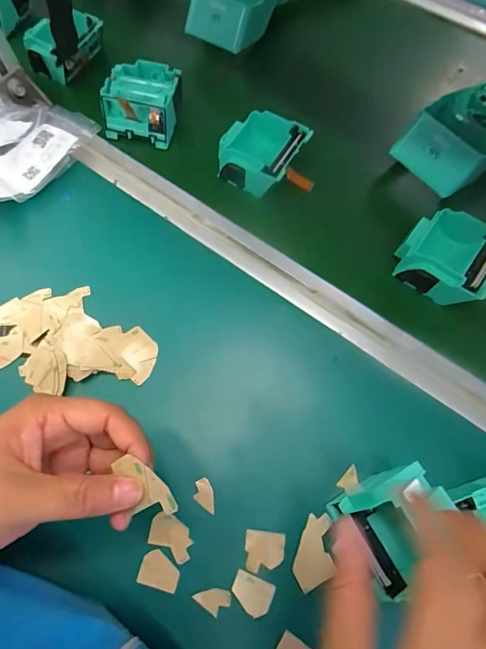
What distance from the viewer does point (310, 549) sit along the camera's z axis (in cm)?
29.2

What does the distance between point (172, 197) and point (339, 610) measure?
1.188ft

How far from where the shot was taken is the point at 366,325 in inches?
14.13

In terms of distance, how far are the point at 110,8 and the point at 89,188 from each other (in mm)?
322

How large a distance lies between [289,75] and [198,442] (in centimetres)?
46.0

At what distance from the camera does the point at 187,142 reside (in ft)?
1.519

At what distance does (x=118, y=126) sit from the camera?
1.403 feet

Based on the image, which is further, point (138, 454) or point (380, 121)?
point (380, 121)

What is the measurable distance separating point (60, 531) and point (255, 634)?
16.1cm

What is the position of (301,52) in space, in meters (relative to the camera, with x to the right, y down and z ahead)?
(0.074, -0.345, 0.499)

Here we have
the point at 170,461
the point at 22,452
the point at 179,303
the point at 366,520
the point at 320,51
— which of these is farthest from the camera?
the point at 320,51

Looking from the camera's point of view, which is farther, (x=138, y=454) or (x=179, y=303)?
(x=179, y=303)

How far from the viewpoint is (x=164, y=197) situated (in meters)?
0.403

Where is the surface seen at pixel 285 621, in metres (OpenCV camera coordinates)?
(0.030, 0.209, 0.277)

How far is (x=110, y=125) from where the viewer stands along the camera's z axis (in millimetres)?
432

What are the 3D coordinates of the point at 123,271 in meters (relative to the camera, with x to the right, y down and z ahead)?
(-0.120, -0.053, 0.395)

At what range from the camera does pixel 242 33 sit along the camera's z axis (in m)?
0.450

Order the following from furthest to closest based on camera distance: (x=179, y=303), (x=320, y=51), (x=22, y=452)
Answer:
(x=320, y=51) → (x=179, y=303) → (x=22, y=452)

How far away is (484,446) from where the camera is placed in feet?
1.047

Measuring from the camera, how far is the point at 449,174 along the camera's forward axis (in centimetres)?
38.2

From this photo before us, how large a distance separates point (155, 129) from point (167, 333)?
22.5 centimetres

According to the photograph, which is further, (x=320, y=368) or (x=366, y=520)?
(x=320, y=368)

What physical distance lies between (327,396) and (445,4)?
530mm
